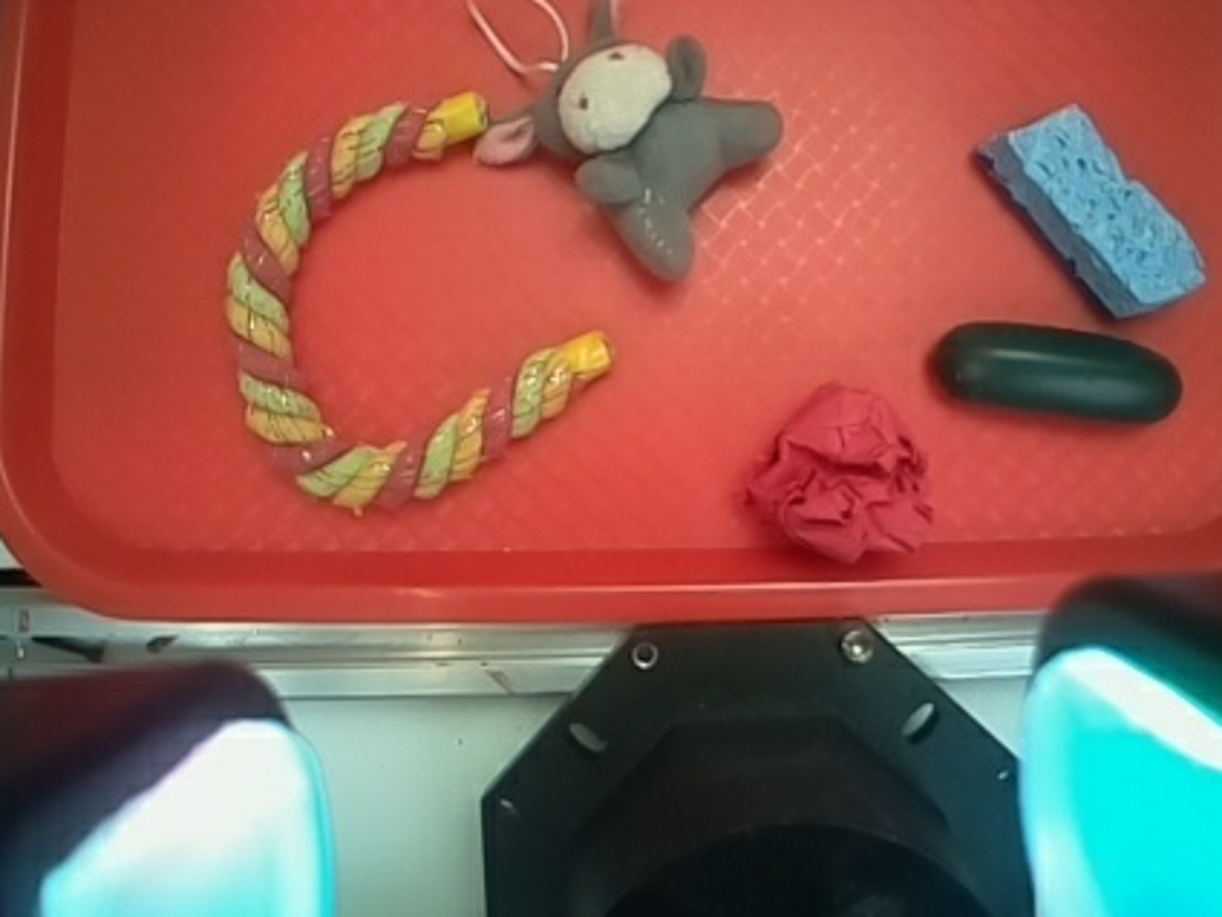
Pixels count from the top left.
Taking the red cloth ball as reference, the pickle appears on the right side in the photo.
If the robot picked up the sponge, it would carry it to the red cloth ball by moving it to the left in the frame.
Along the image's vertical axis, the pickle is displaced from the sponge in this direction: down.
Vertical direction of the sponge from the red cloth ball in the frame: up
